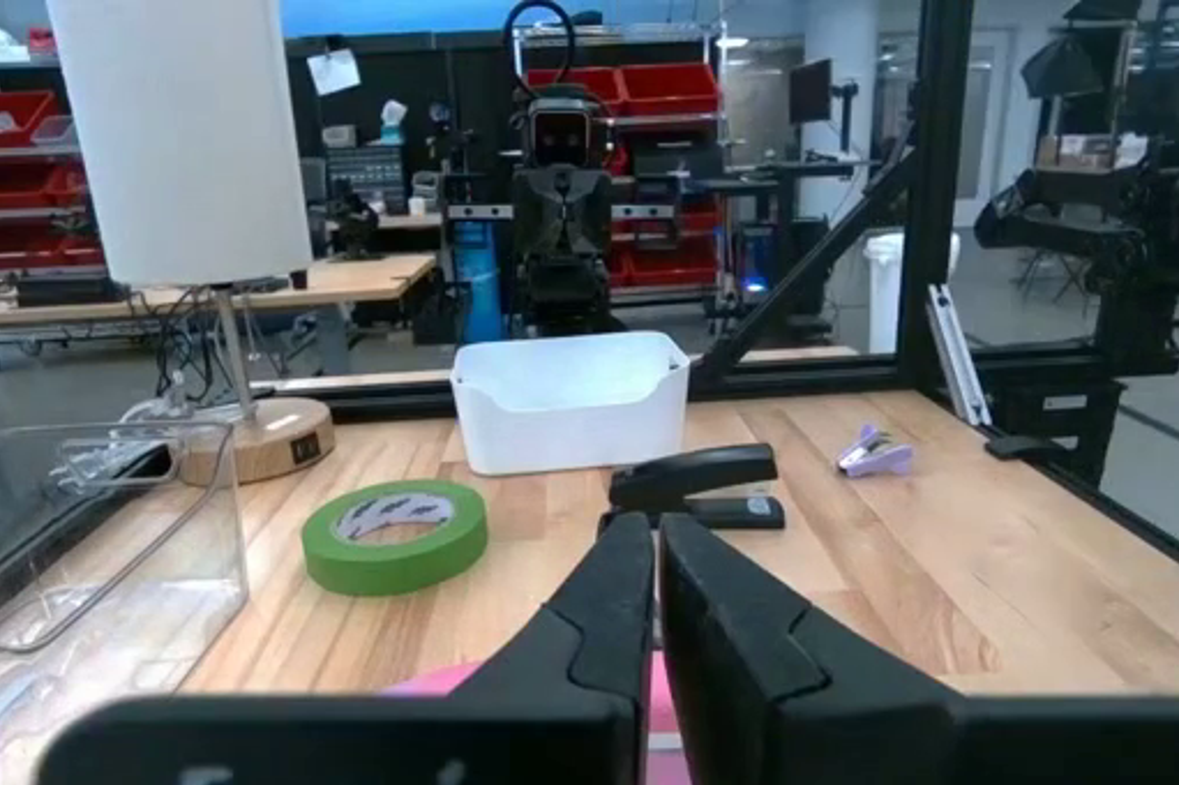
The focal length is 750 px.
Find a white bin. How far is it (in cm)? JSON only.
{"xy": [580, 414], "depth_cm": 59.9}
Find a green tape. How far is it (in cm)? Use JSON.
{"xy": [349, 566], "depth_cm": 45.1}
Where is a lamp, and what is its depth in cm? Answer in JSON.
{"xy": [171, 61], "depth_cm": 52.1}
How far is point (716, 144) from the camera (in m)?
4.301
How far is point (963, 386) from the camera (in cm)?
70.5
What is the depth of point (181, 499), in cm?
60.6
